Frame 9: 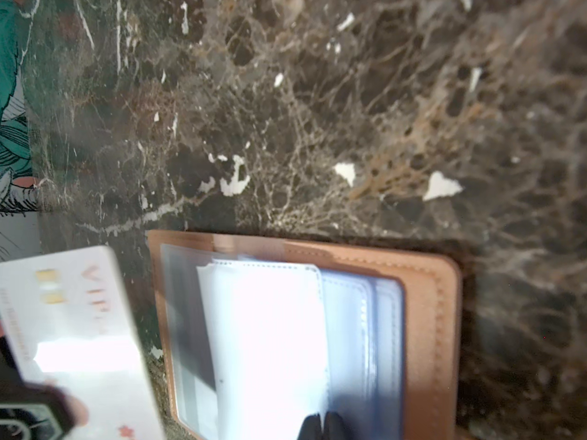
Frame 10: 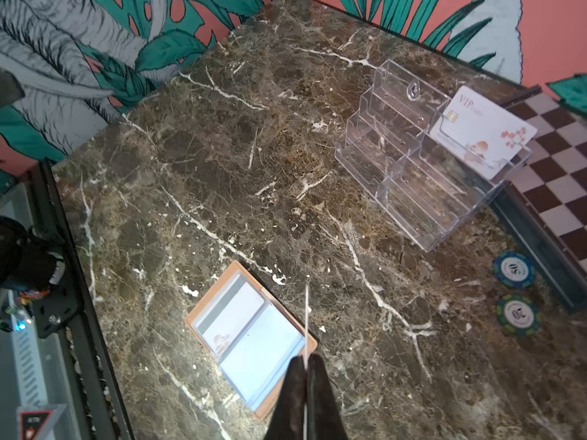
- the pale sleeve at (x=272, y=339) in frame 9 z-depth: 0.104 m.
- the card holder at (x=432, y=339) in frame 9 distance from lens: 0.067 m.
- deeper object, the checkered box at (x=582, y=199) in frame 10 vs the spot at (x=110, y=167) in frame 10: The spot at (x=110, y=167) in frame 10.
